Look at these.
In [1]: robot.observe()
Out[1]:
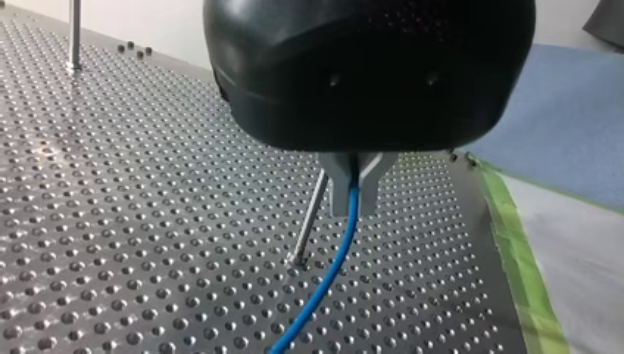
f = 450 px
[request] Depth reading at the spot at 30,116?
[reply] ~445 mm
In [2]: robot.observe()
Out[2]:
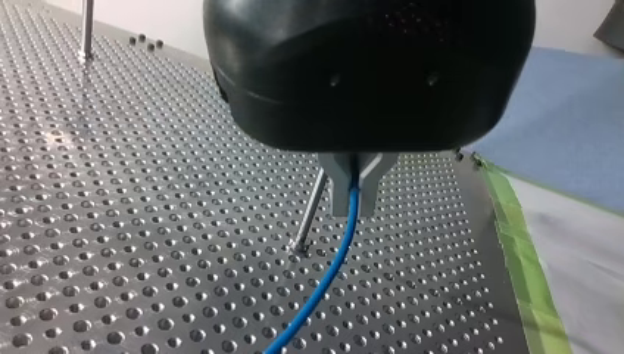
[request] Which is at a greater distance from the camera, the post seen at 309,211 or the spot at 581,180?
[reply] the spot at 581,180
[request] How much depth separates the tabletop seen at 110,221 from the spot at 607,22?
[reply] ~818 mm
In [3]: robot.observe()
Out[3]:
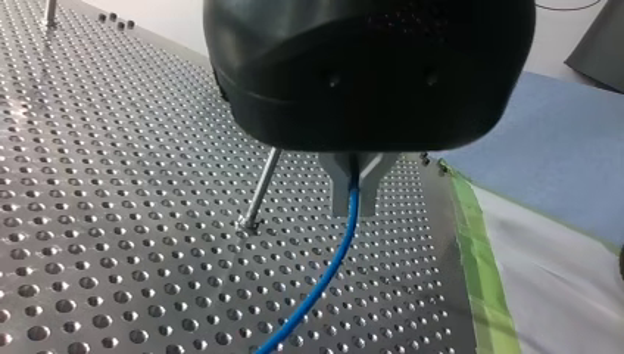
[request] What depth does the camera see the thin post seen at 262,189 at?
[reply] ~341 mm
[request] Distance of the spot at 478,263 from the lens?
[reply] ~460 mm
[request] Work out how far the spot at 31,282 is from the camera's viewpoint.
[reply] ~232 mm
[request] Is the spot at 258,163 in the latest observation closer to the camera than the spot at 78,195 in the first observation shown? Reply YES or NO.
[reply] NO
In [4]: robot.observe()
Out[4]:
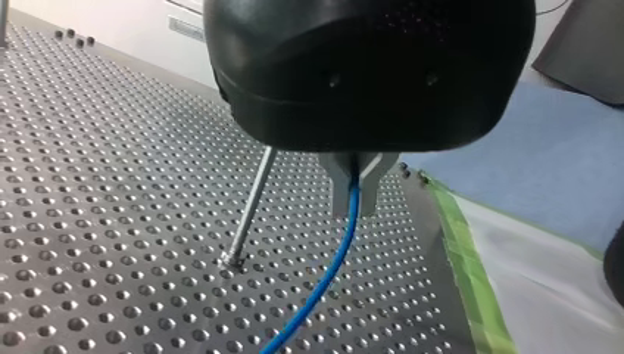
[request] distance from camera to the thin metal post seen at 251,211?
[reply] ~308 mm
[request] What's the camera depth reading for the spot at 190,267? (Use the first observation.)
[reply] ~328 mm
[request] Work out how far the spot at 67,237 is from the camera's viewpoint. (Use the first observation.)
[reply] ~319 mm
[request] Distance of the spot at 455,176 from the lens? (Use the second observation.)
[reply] ~614 mm
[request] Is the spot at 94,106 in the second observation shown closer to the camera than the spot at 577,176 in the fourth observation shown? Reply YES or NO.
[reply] YES
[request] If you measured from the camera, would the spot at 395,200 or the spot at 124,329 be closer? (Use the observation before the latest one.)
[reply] the spot at 124,329
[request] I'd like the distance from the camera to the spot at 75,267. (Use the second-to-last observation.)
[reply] ~255 mm
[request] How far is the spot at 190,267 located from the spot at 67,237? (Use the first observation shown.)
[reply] ~89 mm
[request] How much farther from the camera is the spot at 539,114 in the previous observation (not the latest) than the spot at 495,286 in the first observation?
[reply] 575 mm
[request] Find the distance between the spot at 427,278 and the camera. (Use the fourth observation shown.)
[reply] ~415 mm
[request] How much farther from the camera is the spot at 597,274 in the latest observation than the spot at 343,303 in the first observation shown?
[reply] 305 mm
